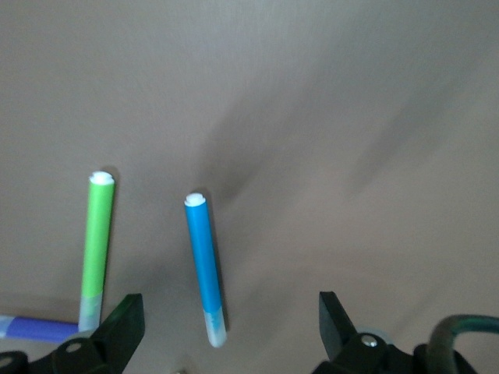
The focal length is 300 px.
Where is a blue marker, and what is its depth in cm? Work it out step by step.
Pixel: (196, 206)
Edges: (196, 271), (216, 268)
Apparent span = √((216 − 196)² + (271 − 268)²) = 20 px
Real span ≈ 1.4 cm
Depth = focal length × real span ÷ apparent span = 300 × 1.4 ÷ 20 = 21.0 cm
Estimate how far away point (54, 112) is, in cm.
19.4
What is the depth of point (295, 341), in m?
0.26
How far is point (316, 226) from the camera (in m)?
0.23
